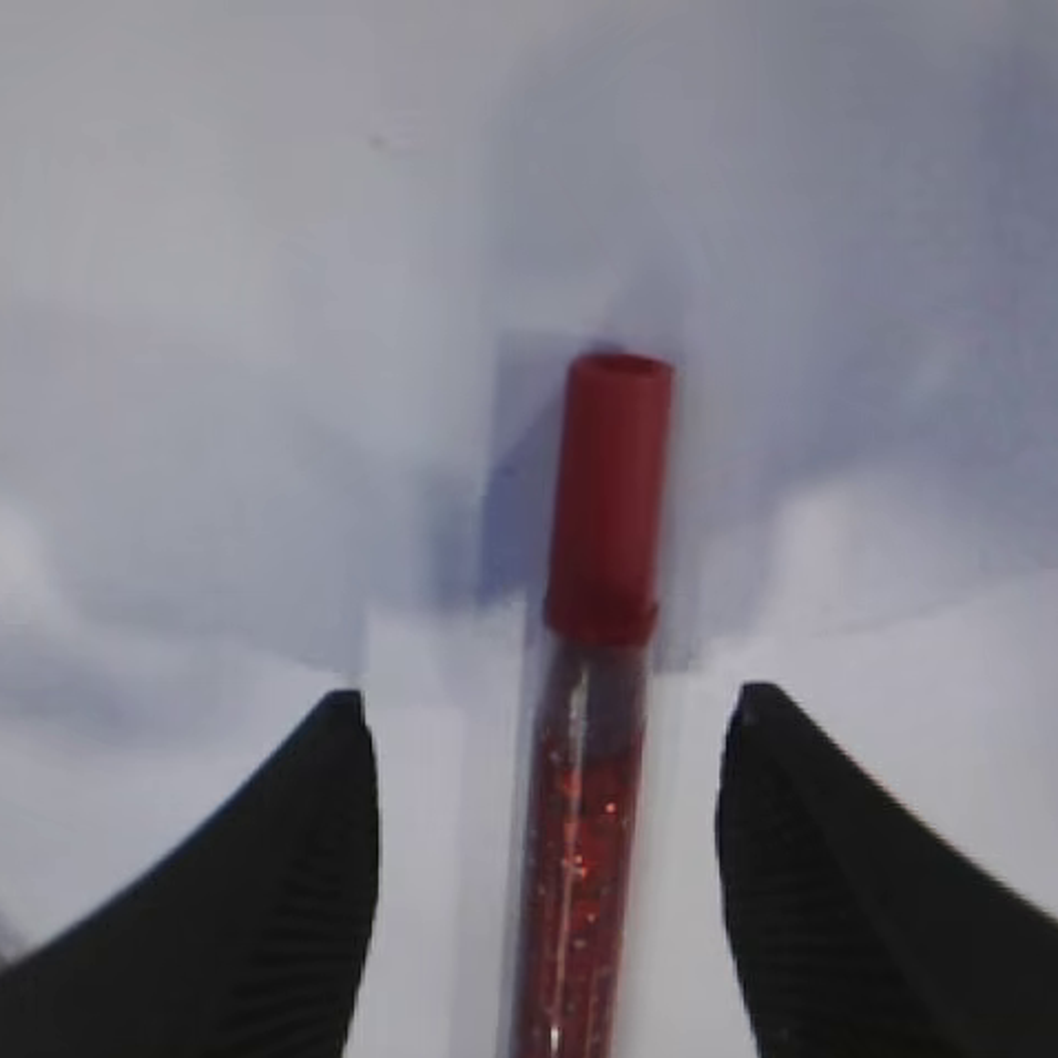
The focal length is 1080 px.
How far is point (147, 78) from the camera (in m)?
0.12
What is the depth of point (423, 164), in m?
0.12
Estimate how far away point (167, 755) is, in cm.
15.0
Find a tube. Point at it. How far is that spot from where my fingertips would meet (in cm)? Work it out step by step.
Where the fingertips would meet: at (540, 717), depth ~ 12.1 cm
Tube: at (583, 862), depth ~ 14.0 cm
Ahead = object depth - fingertip depth = 14.0 - 12.1 = 1.9 cm
Right of the fingertips ~ 0.5 cm
Down from the fingertips ~ 2.3 cm
Total distance = sqrt(ahead**2 + right**2 + down**2) = sqrt(1.9**2 + 0.5**2 + 2.3**2) = 3.0 cm
